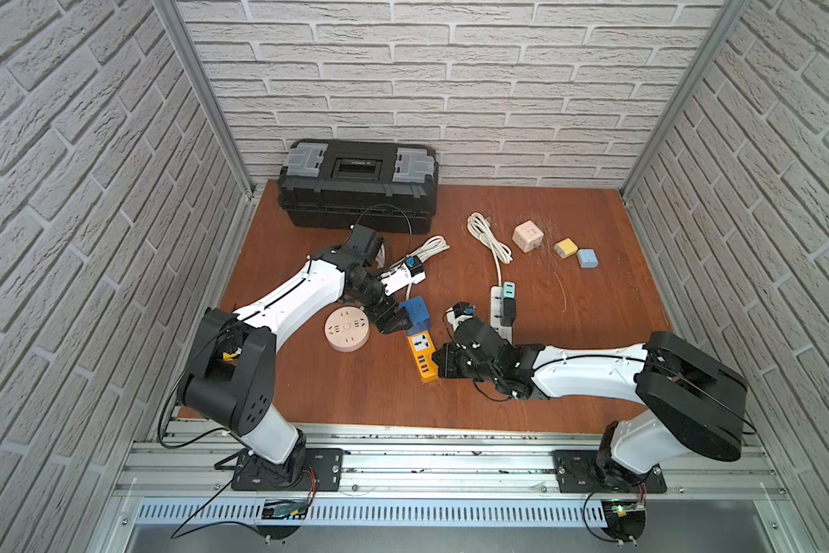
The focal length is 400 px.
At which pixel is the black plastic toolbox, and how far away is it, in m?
(374, 186), 0.998 m
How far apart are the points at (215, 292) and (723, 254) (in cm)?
123.0
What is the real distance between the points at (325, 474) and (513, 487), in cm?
35.4
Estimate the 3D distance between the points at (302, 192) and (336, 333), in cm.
36.3
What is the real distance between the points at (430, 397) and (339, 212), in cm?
50.3
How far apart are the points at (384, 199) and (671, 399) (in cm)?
71.5
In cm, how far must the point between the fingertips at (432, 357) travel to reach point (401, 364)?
7.8
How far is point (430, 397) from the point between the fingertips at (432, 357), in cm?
8.2
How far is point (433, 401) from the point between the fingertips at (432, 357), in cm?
8.9
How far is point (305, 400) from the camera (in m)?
0.842
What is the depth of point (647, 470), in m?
0.614
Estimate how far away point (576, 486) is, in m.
0.740
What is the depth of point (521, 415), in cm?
82.6
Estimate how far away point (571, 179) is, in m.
1.256
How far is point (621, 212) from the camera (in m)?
1.190
